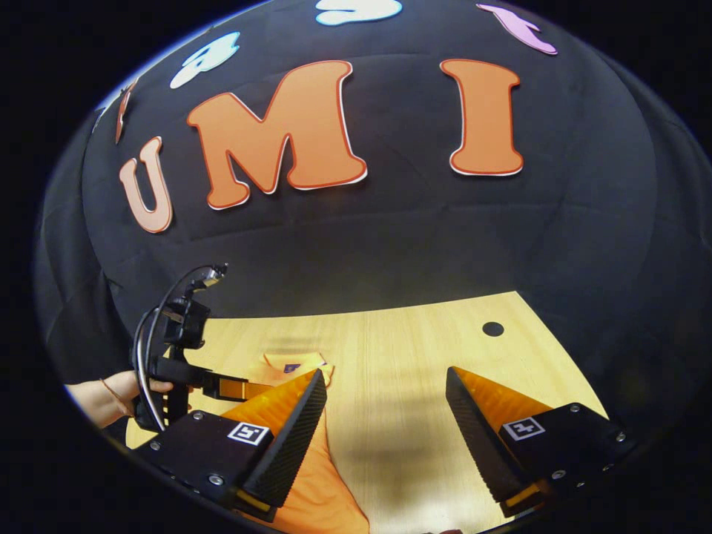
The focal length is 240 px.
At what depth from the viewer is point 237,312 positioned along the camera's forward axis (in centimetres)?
64.5

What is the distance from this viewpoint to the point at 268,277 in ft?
1.833

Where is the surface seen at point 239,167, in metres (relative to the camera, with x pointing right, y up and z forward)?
(-0.231, 0.219, 0.385)

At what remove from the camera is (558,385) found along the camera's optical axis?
0.912ft

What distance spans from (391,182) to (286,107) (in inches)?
10.04

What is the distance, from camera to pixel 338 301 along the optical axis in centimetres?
60.3

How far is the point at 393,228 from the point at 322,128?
25.7 centimetres

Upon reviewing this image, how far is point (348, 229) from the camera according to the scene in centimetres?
46.9

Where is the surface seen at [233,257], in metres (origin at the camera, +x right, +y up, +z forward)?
(-0.297, 0.027, 0.520)

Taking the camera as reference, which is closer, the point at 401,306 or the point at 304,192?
the point at 304,192

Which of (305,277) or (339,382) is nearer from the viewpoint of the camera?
(339,382)

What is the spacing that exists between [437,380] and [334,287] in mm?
334

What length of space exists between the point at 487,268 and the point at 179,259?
0.805m

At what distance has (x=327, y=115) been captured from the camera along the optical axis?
32.7 cm

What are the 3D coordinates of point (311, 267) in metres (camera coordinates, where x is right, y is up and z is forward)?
(-0.101, -0.001, 0.535)

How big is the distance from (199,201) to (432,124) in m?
0.499

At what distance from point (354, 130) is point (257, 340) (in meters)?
0.599

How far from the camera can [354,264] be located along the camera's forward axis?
0.526 meters

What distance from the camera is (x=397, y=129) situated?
33.9 cm

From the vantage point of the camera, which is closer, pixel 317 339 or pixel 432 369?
pixel 432 369

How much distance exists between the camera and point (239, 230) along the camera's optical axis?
1.556ft
